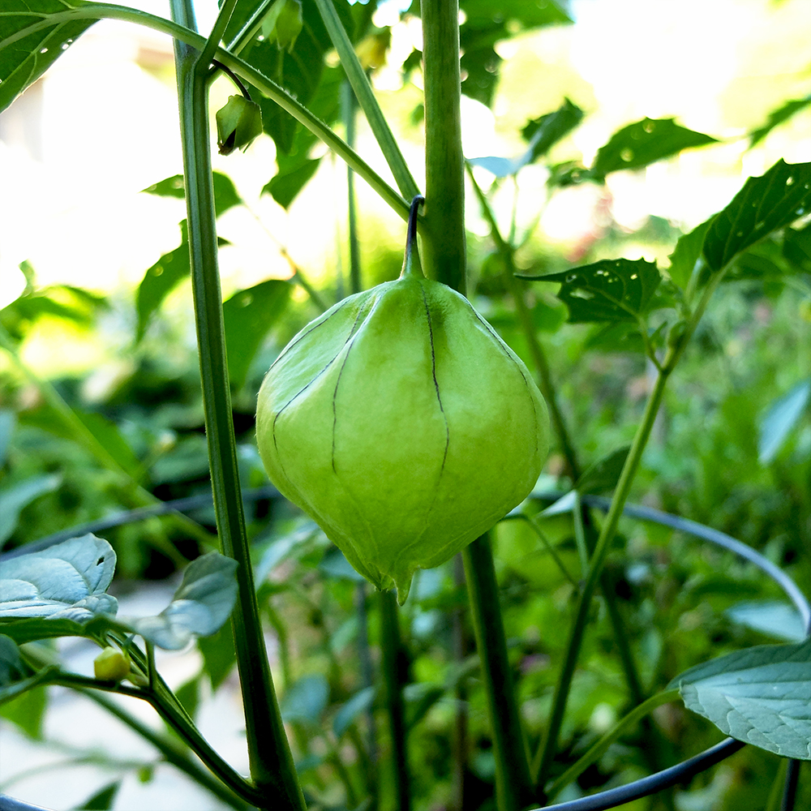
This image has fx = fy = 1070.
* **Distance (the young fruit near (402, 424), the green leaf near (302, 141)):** 140 mm
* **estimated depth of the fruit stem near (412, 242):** 171 mm
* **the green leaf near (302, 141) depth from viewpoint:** 275 mm
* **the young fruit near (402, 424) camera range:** 158 mm
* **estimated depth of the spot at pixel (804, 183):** 196 mm
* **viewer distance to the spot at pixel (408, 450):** 157 mm
